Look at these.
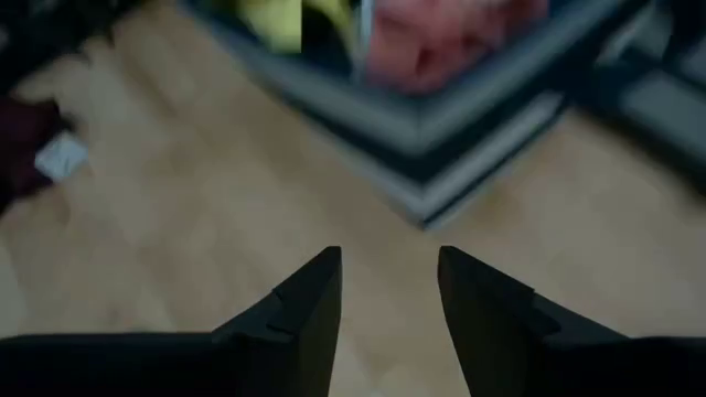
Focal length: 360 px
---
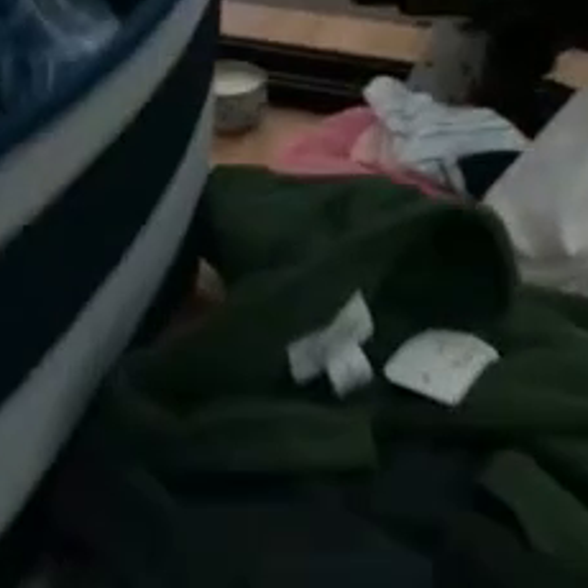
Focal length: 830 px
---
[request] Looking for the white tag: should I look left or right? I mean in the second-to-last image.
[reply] left
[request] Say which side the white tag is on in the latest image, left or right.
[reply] right
